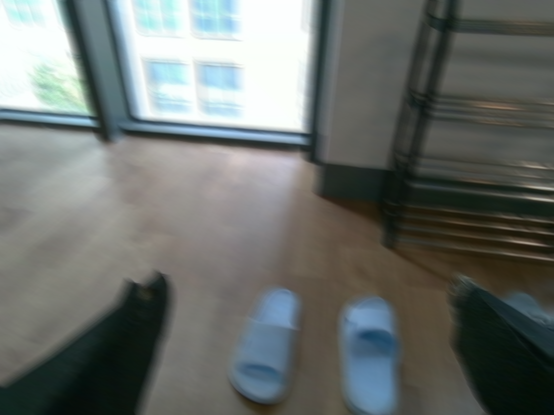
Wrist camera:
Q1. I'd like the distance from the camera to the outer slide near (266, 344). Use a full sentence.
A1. From the lens, the outer slide near (266, 344) is about 59.5 centimeters away.

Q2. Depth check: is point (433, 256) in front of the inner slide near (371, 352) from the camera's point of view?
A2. no

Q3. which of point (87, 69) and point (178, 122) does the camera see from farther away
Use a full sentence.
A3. Checking point (87, 69) against point (178, 122), the farther from the camera turns out to be point (178, 122).

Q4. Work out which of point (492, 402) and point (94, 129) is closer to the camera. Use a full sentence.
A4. Of point (492, 402) and point (94, 129), the shallower in depth is point (492, 402).

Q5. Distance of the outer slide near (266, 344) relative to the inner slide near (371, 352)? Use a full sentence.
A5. The vector from the inner slide near (371, 352) to the outer slide near (266, 344) has a length of 18.2 centimeters.

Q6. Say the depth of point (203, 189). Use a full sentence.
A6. Seen from the camera, point (203, 189) lies at a depth of 112.5 centimeters.

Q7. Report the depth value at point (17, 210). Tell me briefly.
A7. From the lens, point (17, 210) is about 100.6 centimeters away.

